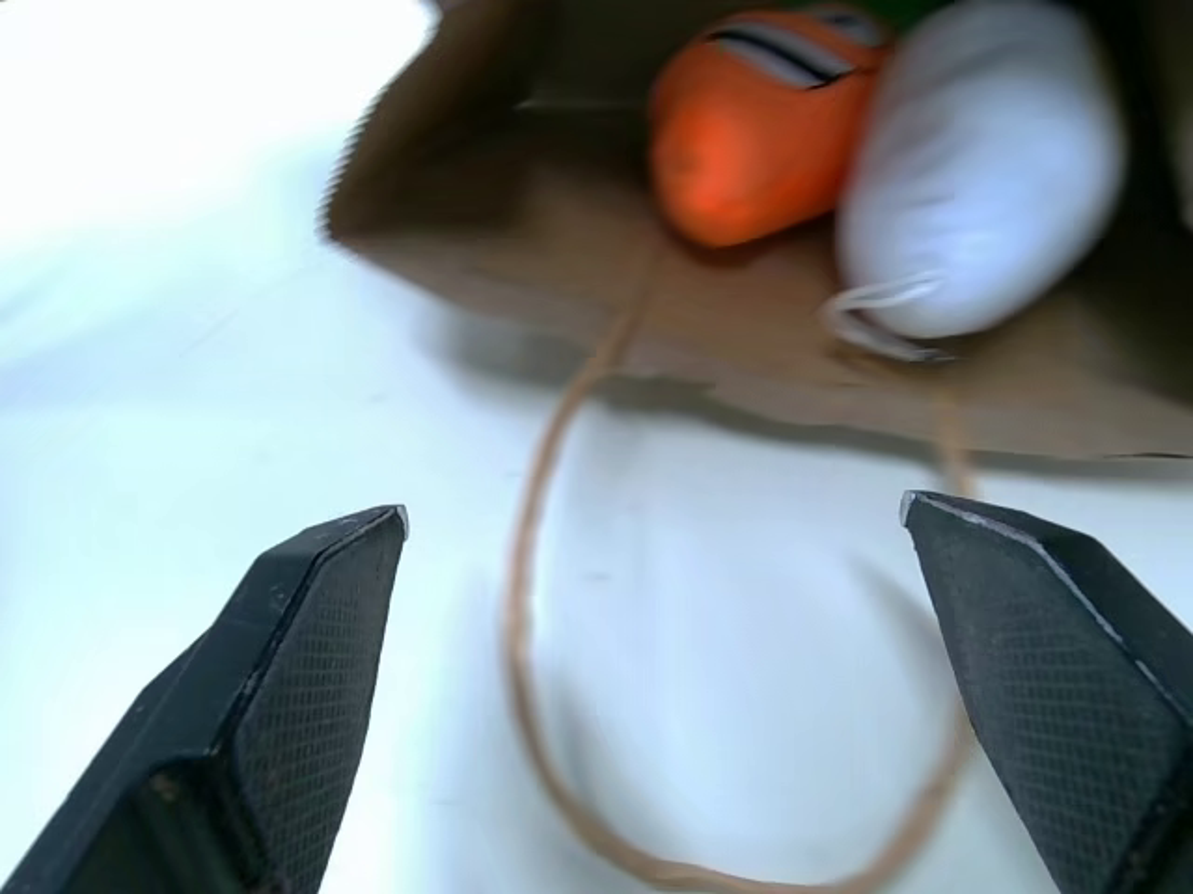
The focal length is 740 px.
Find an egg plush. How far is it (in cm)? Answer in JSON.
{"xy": [759, 103], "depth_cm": 17.3}
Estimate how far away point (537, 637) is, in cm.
13.7
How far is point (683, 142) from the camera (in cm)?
17.5
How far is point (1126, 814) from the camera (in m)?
0.06
